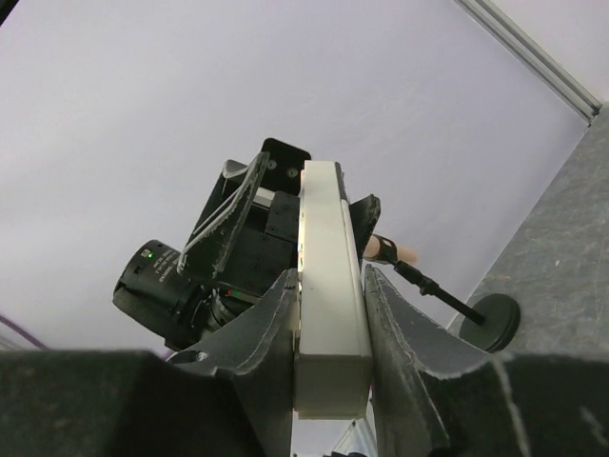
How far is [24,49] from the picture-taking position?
2.375ft

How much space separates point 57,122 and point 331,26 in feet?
1.675

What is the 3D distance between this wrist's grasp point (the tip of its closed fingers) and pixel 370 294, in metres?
0.035

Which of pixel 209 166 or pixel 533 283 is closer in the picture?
pixel 533 283

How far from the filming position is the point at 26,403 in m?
0.033

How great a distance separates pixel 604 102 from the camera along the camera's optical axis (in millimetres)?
760

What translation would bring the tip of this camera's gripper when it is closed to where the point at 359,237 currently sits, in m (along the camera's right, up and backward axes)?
(0.017, 0.013, -0.055)

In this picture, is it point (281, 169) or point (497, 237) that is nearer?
point (281, 169)

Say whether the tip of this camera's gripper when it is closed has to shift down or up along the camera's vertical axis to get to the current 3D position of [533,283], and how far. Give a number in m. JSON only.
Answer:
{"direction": "down", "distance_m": 0.067}

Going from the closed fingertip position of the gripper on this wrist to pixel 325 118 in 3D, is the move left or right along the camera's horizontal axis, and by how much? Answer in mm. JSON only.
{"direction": "right", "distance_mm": 31}

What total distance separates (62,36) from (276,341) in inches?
32.76

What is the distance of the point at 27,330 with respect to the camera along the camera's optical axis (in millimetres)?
777

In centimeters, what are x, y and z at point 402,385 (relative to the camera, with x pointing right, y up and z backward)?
(1.6, -2.5, -6.4)

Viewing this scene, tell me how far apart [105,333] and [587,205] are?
860 mm

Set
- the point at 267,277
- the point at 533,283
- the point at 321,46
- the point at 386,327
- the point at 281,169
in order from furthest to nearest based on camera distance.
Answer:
the point at 321,46 → the point at 533,283 → the point at 281,169 → the point at 267,277 → the point at 386,327

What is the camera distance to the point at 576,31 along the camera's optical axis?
665 mm

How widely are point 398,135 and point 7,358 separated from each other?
79.4cm

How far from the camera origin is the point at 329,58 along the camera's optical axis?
756 millimetres

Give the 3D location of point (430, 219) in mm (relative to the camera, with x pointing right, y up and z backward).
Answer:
(252, 18, -801)

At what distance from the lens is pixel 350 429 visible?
82.2 centimetres

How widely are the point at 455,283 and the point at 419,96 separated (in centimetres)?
37.9

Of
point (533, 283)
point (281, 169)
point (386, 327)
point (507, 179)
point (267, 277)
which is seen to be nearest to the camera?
point (386, 327)

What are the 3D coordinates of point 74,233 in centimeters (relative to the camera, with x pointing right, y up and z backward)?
(-40.7, -0.9, -76.3)

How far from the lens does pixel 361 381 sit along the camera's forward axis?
0.115 meters

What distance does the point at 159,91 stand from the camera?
74.4 cm

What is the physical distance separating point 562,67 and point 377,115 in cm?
37.8

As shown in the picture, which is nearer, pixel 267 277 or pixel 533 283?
pixel 267 277
